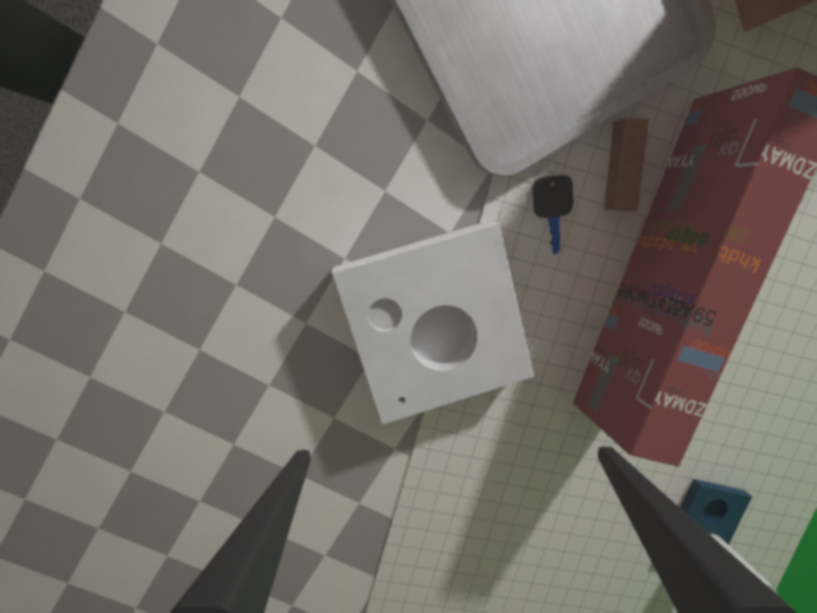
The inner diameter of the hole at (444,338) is 44 mm.
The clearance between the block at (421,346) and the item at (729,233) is 49 mm.
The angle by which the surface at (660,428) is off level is 0 degrees.
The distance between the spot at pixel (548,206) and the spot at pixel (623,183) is 48 mm.
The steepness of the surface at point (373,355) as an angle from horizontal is 0 degrees.
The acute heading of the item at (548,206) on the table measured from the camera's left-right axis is 83 degrees.
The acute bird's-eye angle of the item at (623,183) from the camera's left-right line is 89 degrees.
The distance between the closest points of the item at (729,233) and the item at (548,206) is 52 mm.
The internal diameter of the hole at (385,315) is 21 mm.
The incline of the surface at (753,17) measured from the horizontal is 90 degrees.
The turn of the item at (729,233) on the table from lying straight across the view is 73 degrees.
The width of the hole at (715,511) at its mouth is 22 mm.
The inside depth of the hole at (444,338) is 18 mm.
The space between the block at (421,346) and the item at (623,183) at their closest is 80 mm.
